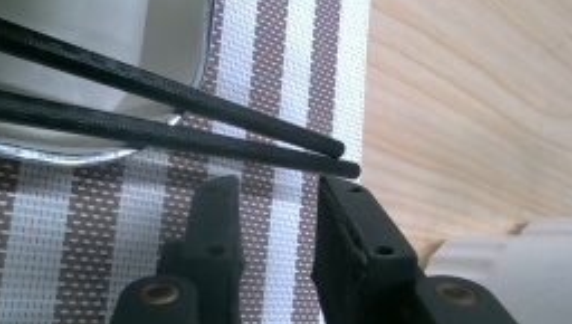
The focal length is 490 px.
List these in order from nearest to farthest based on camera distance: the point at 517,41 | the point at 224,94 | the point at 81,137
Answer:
1. the point at 81,137
2. the point at 224,94
3. the point at 517,41

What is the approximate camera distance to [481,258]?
0.167 m

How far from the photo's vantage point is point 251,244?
132mm

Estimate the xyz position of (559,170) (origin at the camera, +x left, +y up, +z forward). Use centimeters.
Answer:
(-14.7, -0.5, 28.0)

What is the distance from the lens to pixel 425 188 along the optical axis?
0.192 metres

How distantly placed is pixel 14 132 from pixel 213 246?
48 millimetres

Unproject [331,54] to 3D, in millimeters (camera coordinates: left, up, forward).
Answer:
(-14, 35, 162)

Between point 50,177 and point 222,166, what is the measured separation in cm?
4.5

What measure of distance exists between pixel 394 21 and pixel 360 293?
0.136 m

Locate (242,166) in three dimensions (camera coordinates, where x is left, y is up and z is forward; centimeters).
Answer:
(1.2, -0.1, 13.3)

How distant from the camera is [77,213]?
0.101 m

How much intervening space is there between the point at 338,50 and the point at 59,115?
10.8cm

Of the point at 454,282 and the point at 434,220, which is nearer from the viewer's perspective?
the point at 454,282

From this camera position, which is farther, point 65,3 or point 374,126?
point 374,126

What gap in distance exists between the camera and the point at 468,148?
21.6 centimetres

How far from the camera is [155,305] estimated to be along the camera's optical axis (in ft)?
0.212

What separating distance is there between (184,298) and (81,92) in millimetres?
58

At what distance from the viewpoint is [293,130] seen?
0.108 meters

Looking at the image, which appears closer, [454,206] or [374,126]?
[374,126]

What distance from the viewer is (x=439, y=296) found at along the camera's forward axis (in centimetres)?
7.0

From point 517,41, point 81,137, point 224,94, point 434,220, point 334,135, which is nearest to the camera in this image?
point 81,137

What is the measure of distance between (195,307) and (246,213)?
0.223ft

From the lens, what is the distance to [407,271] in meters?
0.074
